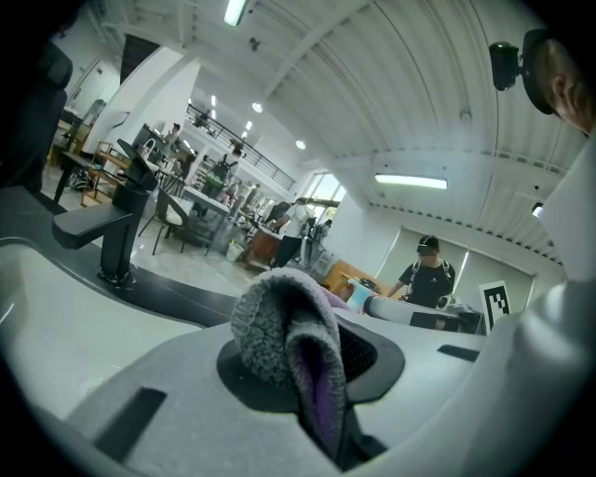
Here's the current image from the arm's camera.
So how far away from us is point (x=387, y=273) in this picture? Tell me briefly.

Looks like 10.8 feet.

Of point (x=361, y=236) and point (x=177, y=245), which sits deeper in the scene? Tell me briefly.

My answer is point (x=361, y=236).

Where along the depth axis is point (x=413, y=138), counting from the camera? Tell me briefly.

Depth: 4.7 feet.

depth of point (x=413, y=190)
Tell me briefly.

Looks like 7.9 feet.

Say the depth of point (x=256, y=265). Tell me briefly.

Roughly 8.0 feet.

I'd like to know the distance between point (x=413, y=190) and point (x=413, y=138). Tell me briefly.

The distance is about 4.3 feet.

What distance separates point (x=269, y=235) from the camera? Tell me briefly.

Estimated at 7.8 feet.

